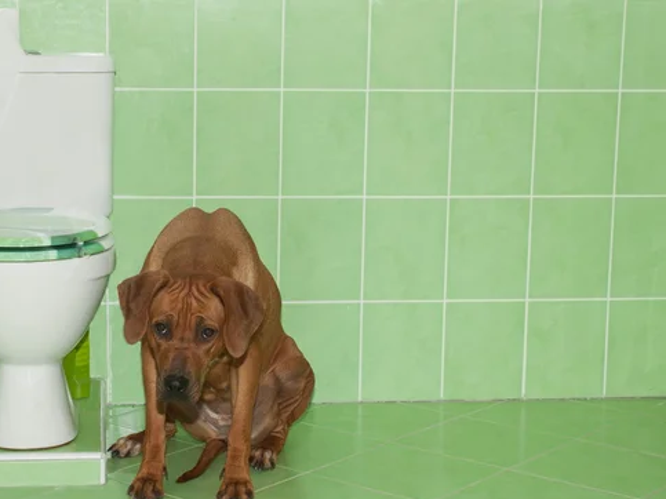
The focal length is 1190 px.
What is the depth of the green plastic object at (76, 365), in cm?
345.7
